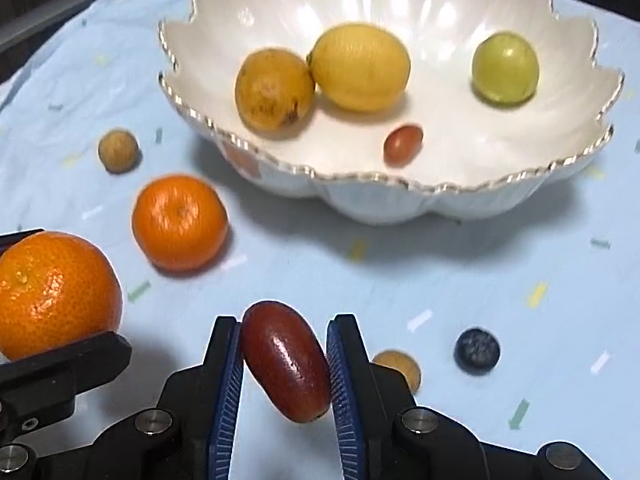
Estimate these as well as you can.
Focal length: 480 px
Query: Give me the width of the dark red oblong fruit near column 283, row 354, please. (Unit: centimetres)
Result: 1.8 centimetres
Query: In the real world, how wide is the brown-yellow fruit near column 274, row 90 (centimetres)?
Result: 4.7 centimetres
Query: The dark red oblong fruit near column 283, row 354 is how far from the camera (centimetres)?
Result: 11.1 centimetres
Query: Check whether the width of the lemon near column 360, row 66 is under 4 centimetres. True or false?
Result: false
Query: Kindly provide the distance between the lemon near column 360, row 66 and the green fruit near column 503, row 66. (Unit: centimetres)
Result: 9.9 centimetres
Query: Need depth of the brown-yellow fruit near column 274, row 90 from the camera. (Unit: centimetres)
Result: 26.9 centimetres
